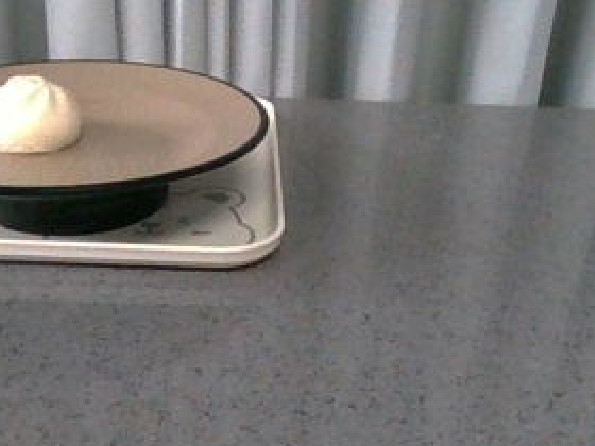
> What depth does the camera see the grey speckled desk at (385, 410) at (m)?
0.327
> Looking at this photo, is the spot at pixel (368, 247) or the spot at pixel (462, 355) farther from where the picture was taken?
spot at pixel (368, 247)
> Which one is farther, camera-wise: the spot at pixel (440, 9) or the spot at pixel (538, 364)?
spot at pixel (440, 9)
